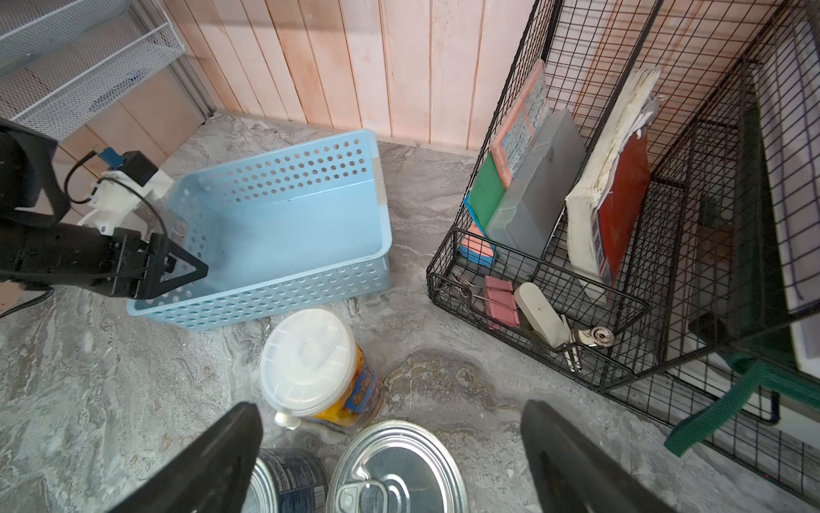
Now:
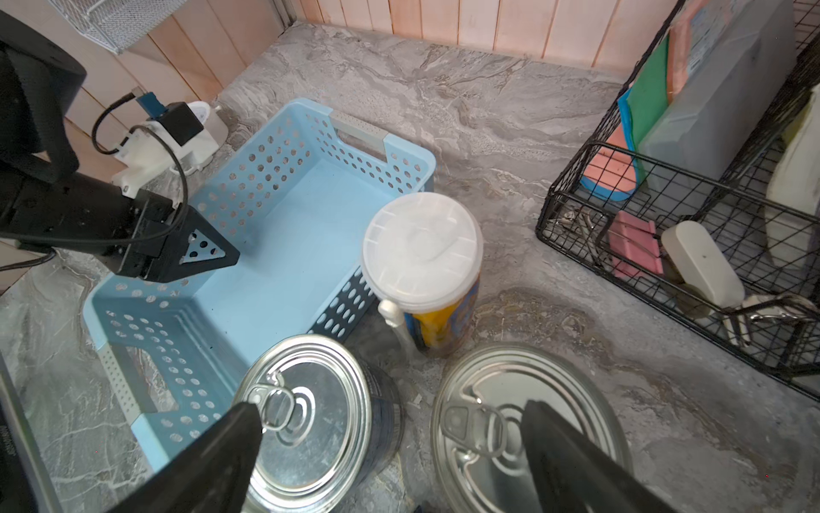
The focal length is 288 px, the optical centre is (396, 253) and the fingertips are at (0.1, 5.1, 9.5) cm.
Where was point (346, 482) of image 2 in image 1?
out of view
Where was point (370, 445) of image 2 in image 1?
out of view
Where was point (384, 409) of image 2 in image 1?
[298, 500]
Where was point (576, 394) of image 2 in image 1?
[442, 461]
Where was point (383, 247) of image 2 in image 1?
[278, 363]
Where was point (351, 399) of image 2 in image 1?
[262, 502]
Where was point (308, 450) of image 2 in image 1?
out of view
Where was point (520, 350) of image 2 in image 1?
[397, 427]
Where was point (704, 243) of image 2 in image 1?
[538, 298]
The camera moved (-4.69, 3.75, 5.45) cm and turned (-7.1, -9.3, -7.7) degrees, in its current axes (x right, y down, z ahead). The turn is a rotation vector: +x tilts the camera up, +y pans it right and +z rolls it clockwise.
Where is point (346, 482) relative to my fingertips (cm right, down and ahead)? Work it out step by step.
Match in image 1: out of view, so can't triangulate
Estimated depth: about 13.2 cm
Right of the camera: about -2.3 cm
Down from the camera: about 9.8 cm
From the fingertips = (right, down, depth) - fingertips = (-2.3, 9.8, 13.2) - (0.1, 5.1, 9.5) = (-2.4, 4.7, 3.7) cm
Between the fingers? no
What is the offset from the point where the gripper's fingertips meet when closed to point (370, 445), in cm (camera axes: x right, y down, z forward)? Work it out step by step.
Match in image 1: out of view, so can't triangulate
Estimated depth: about 14.5 cm
Right of the camera: about -1.3 cm
Down from the camera: about 9.0 cm
From the fingertips = (right, down, depth) - fingertips = (-1.3, 9.0, 14.5) - (0.1, 5.1, 9.5) = (-1.4, 3.9, 5.0) cm
Between the fingers? no
